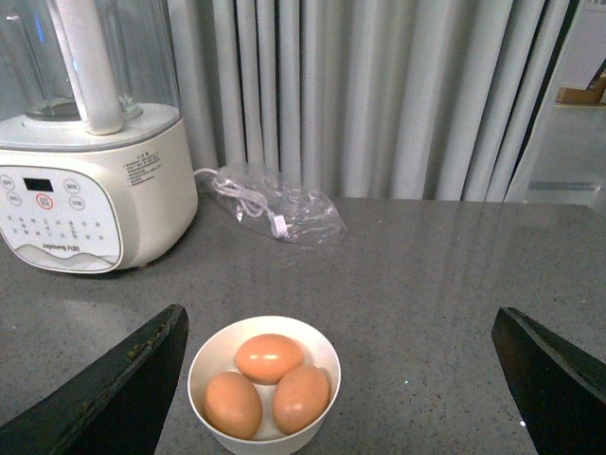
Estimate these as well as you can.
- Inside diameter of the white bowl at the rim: 112 mm
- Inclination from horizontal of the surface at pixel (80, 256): 89°
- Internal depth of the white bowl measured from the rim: 38 mm
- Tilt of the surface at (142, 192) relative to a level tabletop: 88°
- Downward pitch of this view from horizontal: 29°
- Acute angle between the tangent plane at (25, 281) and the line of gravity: 90°
